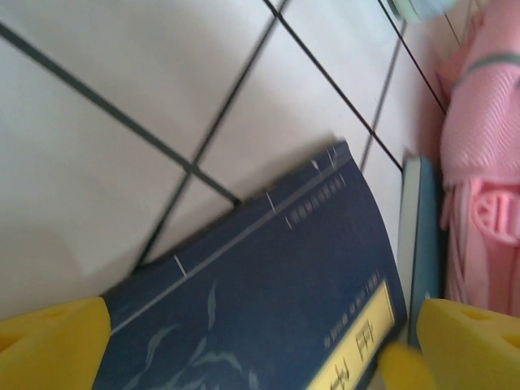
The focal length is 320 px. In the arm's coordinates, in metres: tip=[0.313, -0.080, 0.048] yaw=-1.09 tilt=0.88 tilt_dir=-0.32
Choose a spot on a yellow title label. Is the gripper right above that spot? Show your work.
Yellow title label: pixel (342, 371)
Spot straight below the gripper: (209, 297)
Gap right in the image ≈ 0.077 m
Gap up in the image ≈ -0.046 m
Image right, in the arm's axes = (cos(yaw), sin(yaw)) = (cos(-1.09), sin(-1.09)) = (0.462, -0.887)
Image up, in the arm's axes = (-sin(yaw), cos(yaw)) = (0.887, 0.462)
Move = gap right · image right + gap up · image up = 0.077 · (0.462, -0.887) + (-0.046) · (0.887, 0.462) = (-0.005, -0.090) m
New position = tip + move = (0.313, -0.080) + (-0.005, -0.090) = (0.308, -0.170) m
Length of the move = √((-0.005)² + (-0.090)²) = 0.090 m
Lined up (within 0.02 m)? 0.090 ≥ 0.02, so no
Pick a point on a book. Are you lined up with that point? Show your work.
Book: pixel (282, 298)
Spot straight below the gripper: (209, 297)
Gap right in the image ≈ 0.036 m
Gap up in the image ≈ -0.004 m
Image right, in the arm's axes = (cos(yaw), sin(yaw)) = (cos(-1.09), sin(-1.09)) = (0.462, -0.887)
Image up, in the arm's axes = (-sin(yaw), cos(yaw)) = (0.887, 0.462)
Move = gap right · image right + gap up · image up = 0.036 · (0.462, -0.887) + (-0.004) · (0.887, 0.462) = (0.013, -0.034) m
New position = tip + move = (0.313, -0.080) + (0.013, -0.034) = (0.326, -0.114) m
Length of the move = √(0.013² + (-0.034)²) = 0.036 m
Lined up (within 0.02 m)? 0.036 ≥ 0.02, so no
